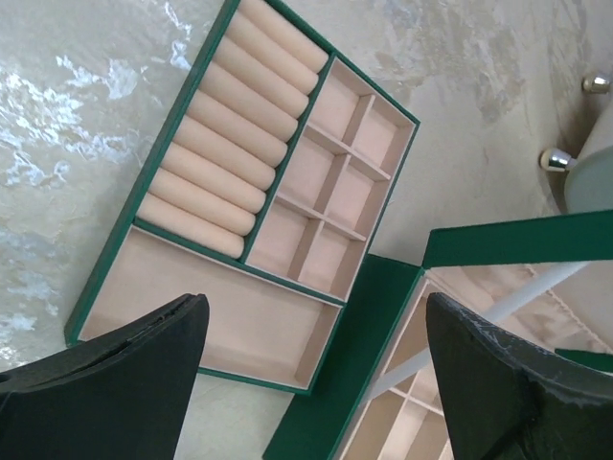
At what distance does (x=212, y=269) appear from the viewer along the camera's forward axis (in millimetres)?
260

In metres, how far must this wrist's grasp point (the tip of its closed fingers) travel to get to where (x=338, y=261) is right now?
0.162

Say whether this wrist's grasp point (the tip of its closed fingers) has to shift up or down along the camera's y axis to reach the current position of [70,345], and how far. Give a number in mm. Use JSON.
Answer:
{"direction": "down", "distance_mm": 31}

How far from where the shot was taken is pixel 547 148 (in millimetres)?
440

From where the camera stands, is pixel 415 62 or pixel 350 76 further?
pixel 415 62

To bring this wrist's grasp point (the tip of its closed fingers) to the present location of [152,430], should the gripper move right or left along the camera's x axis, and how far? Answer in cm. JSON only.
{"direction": "left", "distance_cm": 4.2}

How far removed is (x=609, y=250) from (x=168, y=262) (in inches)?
9.30

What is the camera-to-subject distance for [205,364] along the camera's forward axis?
0.254 m

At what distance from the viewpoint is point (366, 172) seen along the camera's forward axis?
0.306 m

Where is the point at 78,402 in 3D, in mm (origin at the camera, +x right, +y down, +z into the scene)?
(-41, 31, 76)

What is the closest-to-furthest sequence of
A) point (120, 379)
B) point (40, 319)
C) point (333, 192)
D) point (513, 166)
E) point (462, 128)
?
point (120, 379)
point (40, 319)
point (333, 192)
point (462, 128)
point (513, 166)

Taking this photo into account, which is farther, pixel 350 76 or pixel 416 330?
pixel 416 330

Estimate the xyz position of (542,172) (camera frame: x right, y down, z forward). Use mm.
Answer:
(265, -64, 441)

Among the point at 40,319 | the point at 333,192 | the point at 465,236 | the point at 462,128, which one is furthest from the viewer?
the point at 462,128

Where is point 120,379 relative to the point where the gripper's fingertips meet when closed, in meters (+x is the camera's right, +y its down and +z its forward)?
(-0.043, 0.005, -0.058)

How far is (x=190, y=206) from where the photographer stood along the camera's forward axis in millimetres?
233

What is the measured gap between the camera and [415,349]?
1.000 ft

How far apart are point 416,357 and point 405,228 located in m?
0.129

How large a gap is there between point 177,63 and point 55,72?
0.059 metres

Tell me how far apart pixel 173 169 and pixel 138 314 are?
86 mm

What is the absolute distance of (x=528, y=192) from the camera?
0.431 metres

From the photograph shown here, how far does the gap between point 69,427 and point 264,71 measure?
0.696ft

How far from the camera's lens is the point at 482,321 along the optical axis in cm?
10.8

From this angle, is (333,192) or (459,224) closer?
(333,192)

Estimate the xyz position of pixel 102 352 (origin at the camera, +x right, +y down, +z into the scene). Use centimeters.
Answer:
(-4.4, 2.6, 9.2)

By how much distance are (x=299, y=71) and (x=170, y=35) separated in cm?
7.4

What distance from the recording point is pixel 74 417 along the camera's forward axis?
0.247ft
